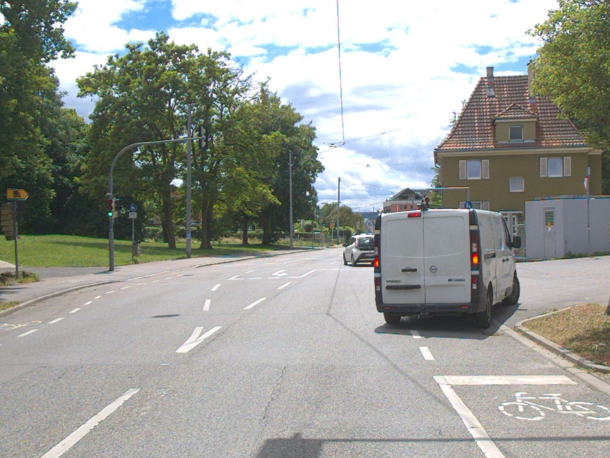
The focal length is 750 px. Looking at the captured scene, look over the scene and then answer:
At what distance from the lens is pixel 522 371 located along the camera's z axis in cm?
855

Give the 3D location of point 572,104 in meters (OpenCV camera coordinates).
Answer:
(4.26, -1.88, 11.81)

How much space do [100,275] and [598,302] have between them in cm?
2379

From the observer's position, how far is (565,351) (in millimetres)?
9523

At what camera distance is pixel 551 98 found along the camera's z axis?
11459mm

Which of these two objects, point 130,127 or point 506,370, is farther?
point 130,127

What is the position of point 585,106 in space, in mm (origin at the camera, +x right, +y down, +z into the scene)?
(4352, -1808, 11514)

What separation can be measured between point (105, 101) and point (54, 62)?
31510 millimetres

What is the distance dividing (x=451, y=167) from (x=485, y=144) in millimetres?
2718

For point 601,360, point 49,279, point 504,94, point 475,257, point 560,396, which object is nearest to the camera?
point 560,396

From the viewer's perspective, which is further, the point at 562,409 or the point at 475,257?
the point at 475,257

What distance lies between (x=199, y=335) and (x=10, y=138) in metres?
14.9

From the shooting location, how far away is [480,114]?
5323cm

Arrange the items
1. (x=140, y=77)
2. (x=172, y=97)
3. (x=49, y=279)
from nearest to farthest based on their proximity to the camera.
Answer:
(x=49, y=279) → (x=172, y=97) → (x=140, y=77)

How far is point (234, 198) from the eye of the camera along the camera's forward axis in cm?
7154

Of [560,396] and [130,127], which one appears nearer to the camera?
[560,396]

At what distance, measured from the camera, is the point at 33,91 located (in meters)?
24.6

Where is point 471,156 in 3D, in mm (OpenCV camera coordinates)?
(11497, -4739, 51423)

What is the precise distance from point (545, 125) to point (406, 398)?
47859mm

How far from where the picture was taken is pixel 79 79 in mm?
62175

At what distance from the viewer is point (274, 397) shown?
7.19 meters

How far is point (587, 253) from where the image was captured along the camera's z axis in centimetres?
3253

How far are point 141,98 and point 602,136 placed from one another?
2081 inches
